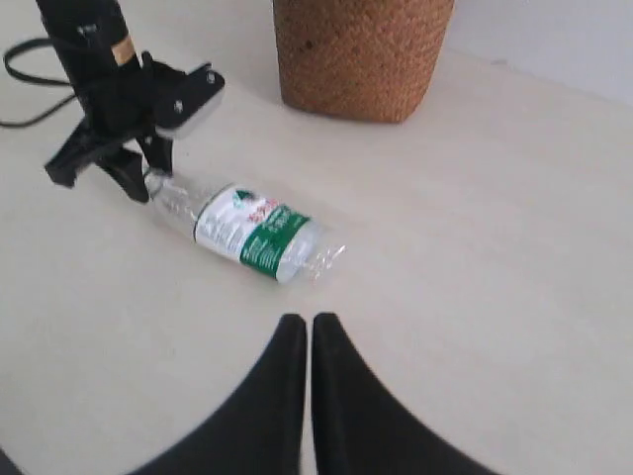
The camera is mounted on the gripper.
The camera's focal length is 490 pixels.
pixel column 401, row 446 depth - 6.5 centimetres
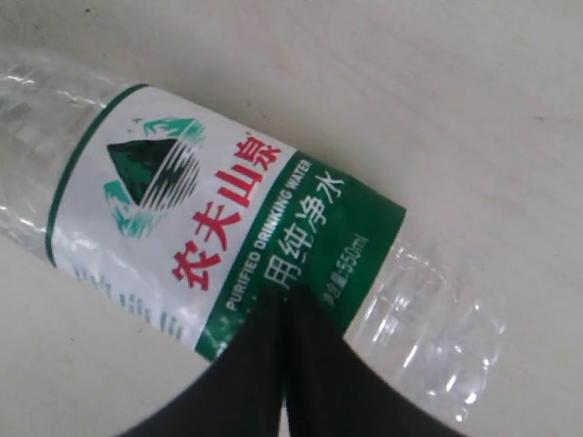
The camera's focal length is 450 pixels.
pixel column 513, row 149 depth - 14.4 centimetres
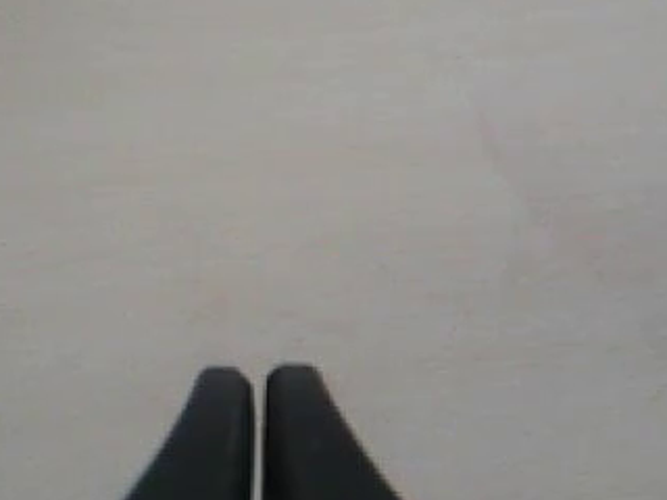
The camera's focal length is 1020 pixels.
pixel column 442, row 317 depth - 39.0 centimetres
